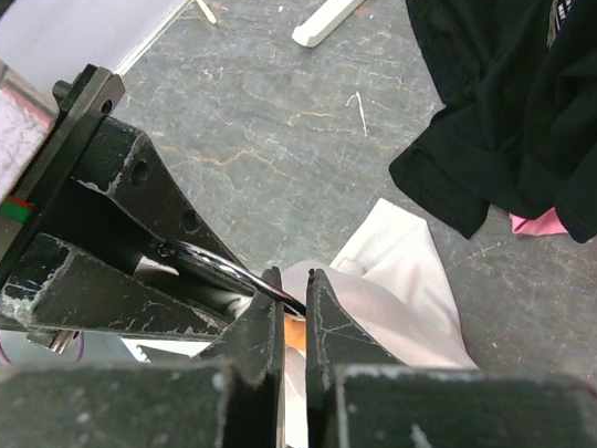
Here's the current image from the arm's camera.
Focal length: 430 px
Does the surface at (257, 166) fall at a range of less than 31 centimetres from the camera? (Y/N) Answer: N
From the camera's point of view, which is nearer: the surface at (435, 258) or the surface at (264, 415)? Answer: Closer: the surface at (264, 415)
How far is the surface at (39, 155) from me, looking through this camera? Answer: I'd say 11.5 centimetres.
Find the depth of the surface at (513, 361). Answer: It's roughly 44.7 centimetres from the lens.
what is the distance from camera to the surface at (564, 191) minus the distance to the surface at (136, 180) Answer: Roughly 21.0 centimetres.
